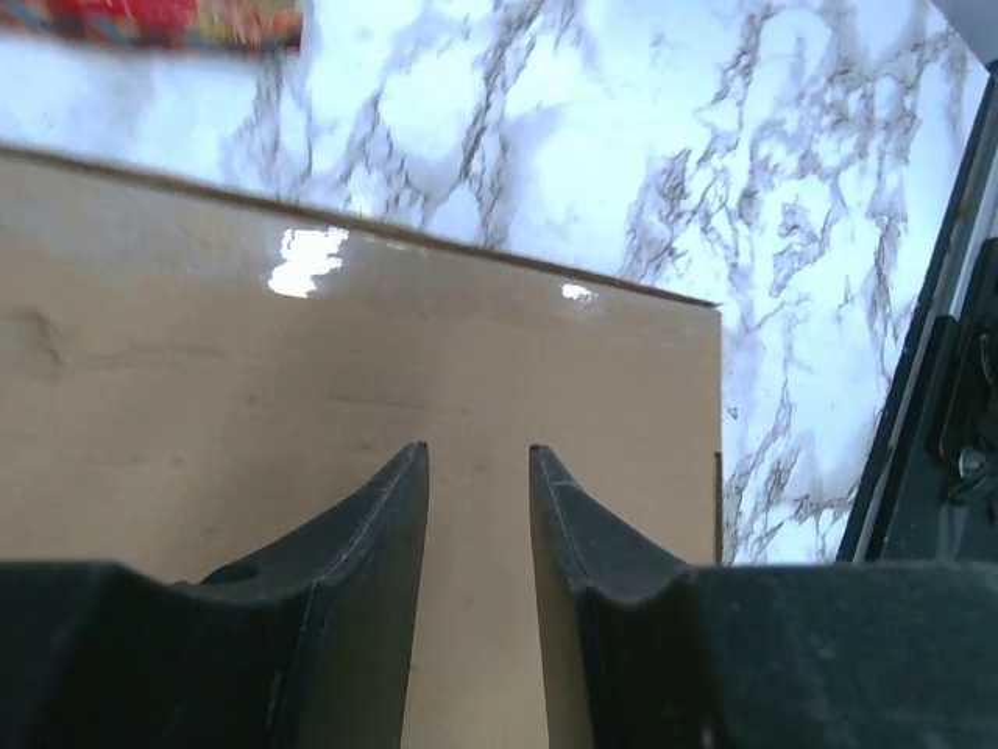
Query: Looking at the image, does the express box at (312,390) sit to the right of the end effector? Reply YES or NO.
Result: NO
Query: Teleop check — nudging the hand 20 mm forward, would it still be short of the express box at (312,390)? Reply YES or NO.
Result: YES
